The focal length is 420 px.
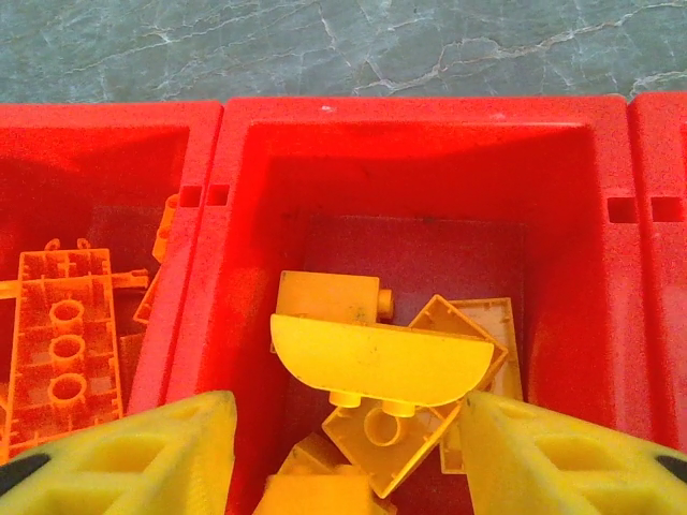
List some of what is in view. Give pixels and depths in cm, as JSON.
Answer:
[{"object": "curved yellow plastic brick", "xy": [375, 359], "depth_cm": 11.7}]

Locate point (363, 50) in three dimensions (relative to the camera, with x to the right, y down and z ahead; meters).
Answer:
(0.008, -0.111, 0.228)

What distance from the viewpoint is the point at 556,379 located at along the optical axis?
0.441ft

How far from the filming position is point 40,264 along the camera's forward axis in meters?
0.17

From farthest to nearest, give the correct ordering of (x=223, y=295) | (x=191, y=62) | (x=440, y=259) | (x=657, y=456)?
(x=191, y=62), (x=440, y=259), (x=223, y=295), (x=657, y=456)

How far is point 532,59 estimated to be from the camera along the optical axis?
0.688 ft

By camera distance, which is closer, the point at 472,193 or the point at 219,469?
the point at 219,469

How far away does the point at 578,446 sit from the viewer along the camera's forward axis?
71 millimetres

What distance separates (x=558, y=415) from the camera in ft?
0.25

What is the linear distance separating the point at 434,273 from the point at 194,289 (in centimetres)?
10.5

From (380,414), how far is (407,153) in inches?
3.50

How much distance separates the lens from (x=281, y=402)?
173mm

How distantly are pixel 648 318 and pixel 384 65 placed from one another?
17.8 centimetres

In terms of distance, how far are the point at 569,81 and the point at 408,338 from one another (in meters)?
0.17

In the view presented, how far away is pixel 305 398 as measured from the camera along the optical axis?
0.18 m

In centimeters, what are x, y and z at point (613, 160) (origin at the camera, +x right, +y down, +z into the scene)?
(7.0, -2.5, 11.0)

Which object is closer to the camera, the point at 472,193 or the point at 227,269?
the point at 227,269

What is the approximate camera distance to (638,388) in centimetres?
9.4
